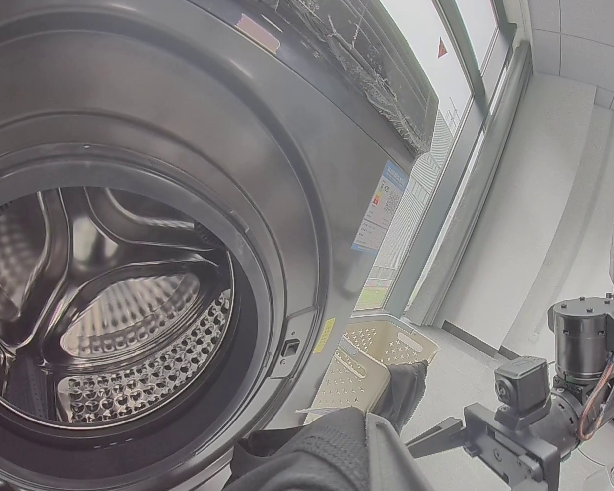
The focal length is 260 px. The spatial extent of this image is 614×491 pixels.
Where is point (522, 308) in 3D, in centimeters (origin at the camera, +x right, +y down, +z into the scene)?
(187.7, 51.1, 171.1)

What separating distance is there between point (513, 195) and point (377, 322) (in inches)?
71.34

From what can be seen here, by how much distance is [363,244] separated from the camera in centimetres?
30.8

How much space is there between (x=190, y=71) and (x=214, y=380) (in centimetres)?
31.7

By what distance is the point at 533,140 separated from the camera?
1630 millimetres

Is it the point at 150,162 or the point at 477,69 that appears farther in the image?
the point at 477,69

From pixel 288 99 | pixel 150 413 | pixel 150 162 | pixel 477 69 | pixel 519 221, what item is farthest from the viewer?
pixel 519 221

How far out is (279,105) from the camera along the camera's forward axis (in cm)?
17.5

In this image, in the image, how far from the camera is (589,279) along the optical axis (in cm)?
135.8

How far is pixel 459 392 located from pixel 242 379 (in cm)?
136.6

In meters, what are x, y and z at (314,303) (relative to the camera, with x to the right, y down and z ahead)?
(0.008, 0.067, 0.295)

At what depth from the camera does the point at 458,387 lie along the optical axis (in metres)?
1.137

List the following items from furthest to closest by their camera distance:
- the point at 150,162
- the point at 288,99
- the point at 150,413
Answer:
the point at 150,413
the point at 288,99
the point at 150,162

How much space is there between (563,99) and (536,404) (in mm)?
2889

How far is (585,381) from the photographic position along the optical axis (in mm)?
107

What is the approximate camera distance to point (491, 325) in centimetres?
175.3

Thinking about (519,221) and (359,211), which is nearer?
(359,211)

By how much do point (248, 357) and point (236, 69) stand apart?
0.847 feet

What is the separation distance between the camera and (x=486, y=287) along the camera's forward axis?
5.919 ft

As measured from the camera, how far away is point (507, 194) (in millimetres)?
1747

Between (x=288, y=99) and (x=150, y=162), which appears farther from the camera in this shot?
(x=288, y=99)

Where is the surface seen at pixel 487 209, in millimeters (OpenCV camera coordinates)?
(1491, -347, 1840)

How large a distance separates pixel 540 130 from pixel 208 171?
267.5cm
